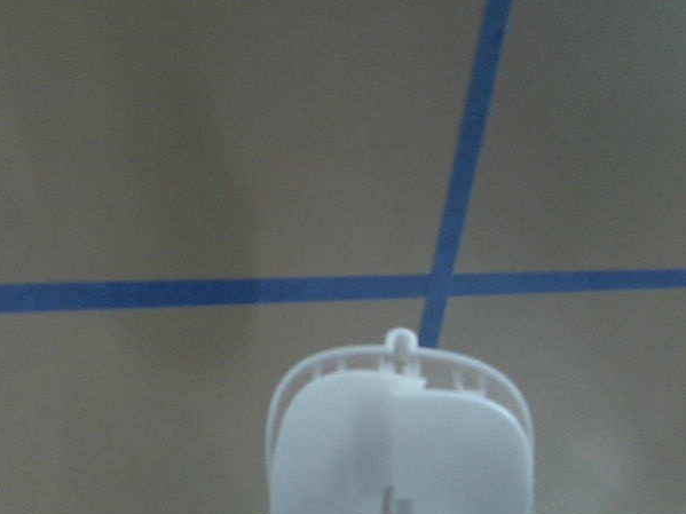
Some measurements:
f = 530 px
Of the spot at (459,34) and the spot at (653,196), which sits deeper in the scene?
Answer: spot at (653,196)
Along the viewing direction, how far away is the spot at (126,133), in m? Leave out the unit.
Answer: 0.170
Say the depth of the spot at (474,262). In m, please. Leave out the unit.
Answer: 0.225
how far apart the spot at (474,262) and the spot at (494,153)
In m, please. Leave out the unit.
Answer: 0.046
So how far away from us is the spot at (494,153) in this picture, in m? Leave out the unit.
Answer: 0.209
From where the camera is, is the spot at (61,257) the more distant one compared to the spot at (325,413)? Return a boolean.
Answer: True
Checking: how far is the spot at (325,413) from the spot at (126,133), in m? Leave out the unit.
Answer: 0.108
